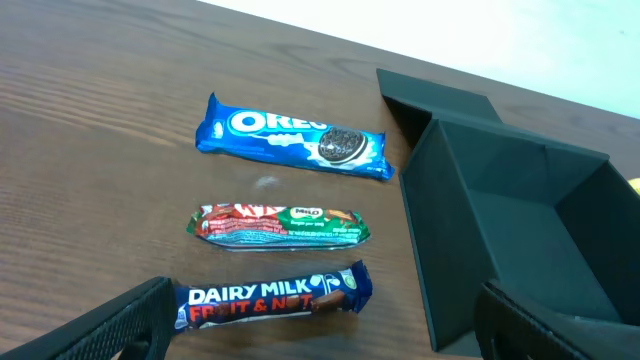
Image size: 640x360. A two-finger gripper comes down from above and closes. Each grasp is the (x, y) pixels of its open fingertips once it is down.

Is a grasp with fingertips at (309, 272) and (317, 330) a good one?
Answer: Yes

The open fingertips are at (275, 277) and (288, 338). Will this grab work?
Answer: Yes

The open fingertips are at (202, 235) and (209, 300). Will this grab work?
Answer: No

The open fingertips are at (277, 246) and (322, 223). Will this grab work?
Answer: No

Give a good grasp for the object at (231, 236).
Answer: [[261, 198], [268, 275]]

